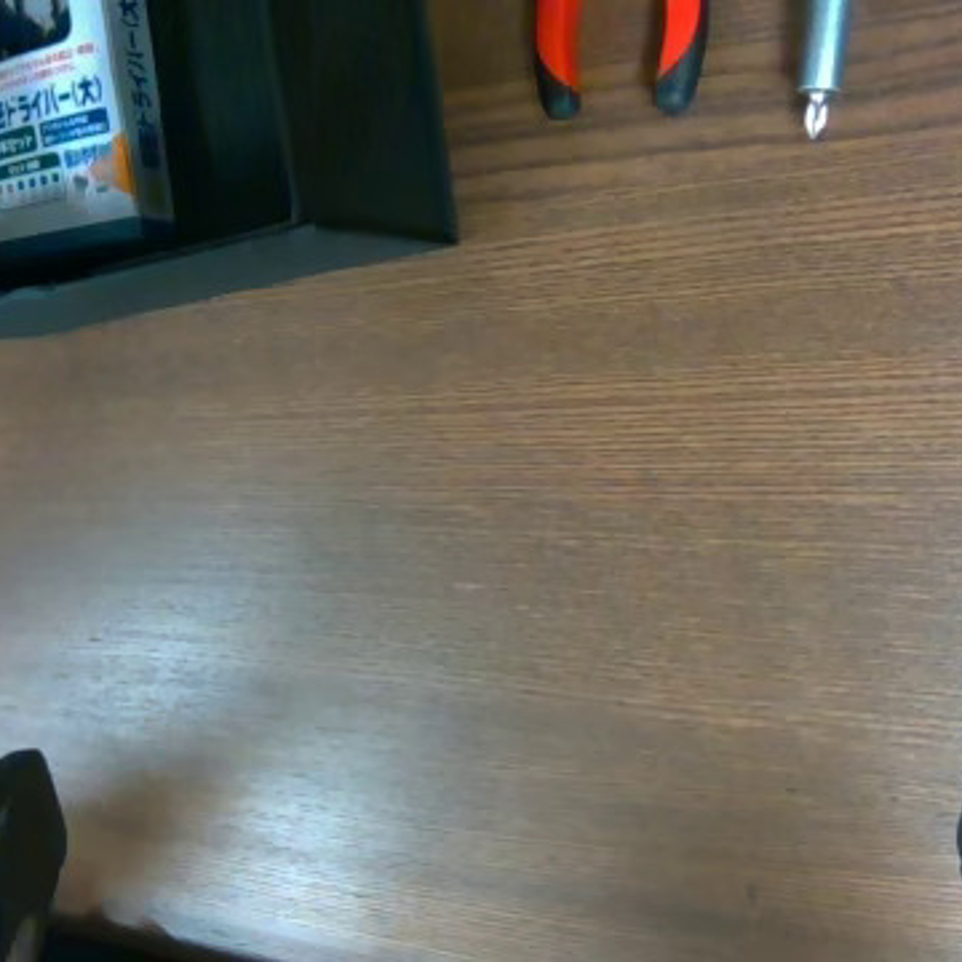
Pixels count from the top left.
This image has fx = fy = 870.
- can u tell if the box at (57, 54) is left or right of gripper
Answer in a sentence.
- To reach the box at (57, 54), the hand has to go left.
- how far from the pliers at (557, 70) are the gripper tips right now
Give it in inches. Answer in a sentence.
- Right now, the pliers at (557, 70) is 8.9 inches from the gripper tips.
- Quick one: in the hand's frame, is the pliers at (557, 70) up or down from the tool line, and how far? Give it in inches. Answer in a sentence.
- The TCP, moving up or down in the tool frame to center on the pliers at (557, 70), needs to go 2.9 inches up.
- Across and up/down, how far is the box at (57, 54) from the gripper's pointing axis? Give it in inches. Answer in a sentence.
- To line the gripper up with the box at (57, 54) in its own frame, it should move 6.7 inches left and 3.2 inches up.
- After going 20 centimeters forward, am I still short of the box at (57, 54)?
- Yes
